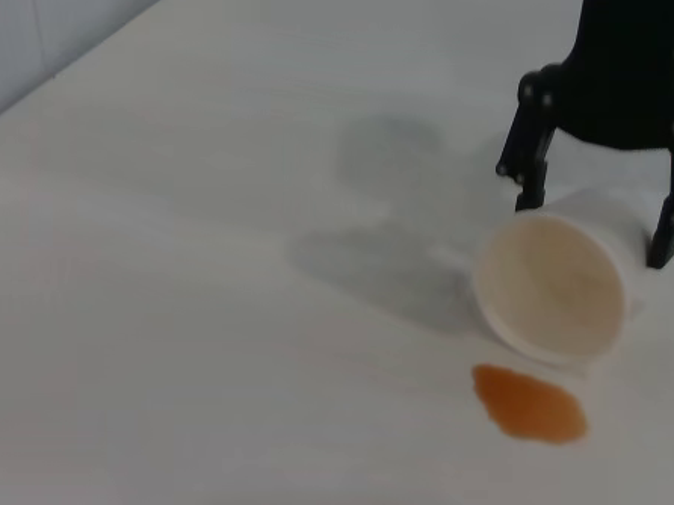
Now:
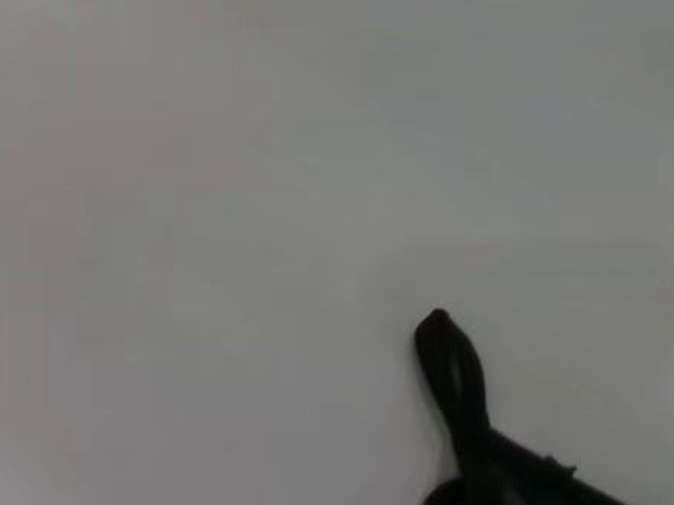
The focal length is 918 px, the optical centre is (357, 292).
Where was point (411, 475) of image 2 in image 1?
out of view
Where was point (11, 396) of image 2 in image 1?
out of view
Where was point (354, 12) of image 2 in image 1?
[30, 334]
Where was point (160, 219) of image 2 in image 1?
out of view
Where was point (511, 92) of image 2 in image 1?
[184, 387]
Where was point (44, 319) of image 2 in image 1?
out of view
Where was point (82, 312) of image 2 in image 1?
out of view
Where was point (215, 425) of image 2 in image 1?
out of view
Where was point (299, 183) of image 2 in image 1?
out of view
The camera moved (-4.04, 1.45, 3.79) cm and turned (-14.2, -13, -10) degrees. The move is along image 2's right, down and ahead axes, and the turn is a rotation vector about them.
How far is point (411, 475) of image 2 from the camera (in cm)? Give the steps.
In image 1: out of view, so can't triangulate
Estimated depth ≈ 25.7 cm
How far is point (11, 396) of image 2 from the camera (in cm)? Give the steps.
In image 1: out of view, so can't triangulate
Estimated depth ≈ 26.7 cm
